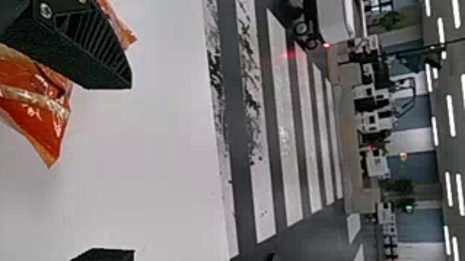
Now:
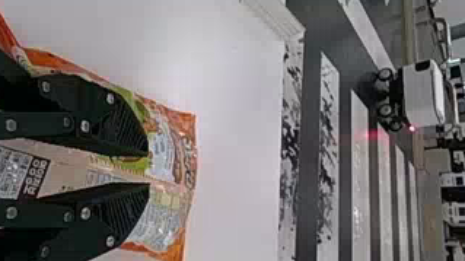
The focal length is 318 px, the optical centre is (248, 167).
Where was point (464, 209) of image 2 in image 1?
[373, 117]
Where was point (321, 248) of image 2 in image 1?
[254, 169]
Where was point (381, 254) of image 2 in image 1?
[307, 166]
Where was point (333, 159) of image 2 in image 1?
[256, 83]
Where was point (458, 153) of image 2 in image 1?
[367, 66]
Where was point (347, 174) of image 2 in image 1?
[271, 96]
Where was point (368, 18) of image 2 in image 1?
out of view
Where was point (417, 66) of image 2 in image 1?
out of view
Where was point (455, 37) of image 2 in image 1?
out of view
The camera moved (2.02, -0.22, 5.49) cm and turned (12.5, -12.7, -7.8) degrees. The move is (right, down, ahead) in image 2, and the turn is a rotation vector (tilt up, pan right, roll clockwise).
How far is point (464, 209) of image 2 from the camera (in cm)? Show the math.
Same point in image 1: (373, 117)
Lens distortion: small
Without the rotation = (373, 117) rotated by (-12.5, 12.7, 7.8) degrees = (464, 210)
Disparity in y = 210 - 209 = 1 px, too small to triangulate
Depth by eye ≈ 749.4 cm
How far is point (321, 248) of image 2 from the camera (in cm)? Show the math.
Same point in image 1: (254, 169)
Lens distortion: small
Without the rotation = (254, 169) rotated by (-12.5, 12.7, 7.8) degrees = (322, 247)
Disparity in x = 322 - 321 = 1 px, too small to triangulate
Depth by eye ≈ 237.7 cm
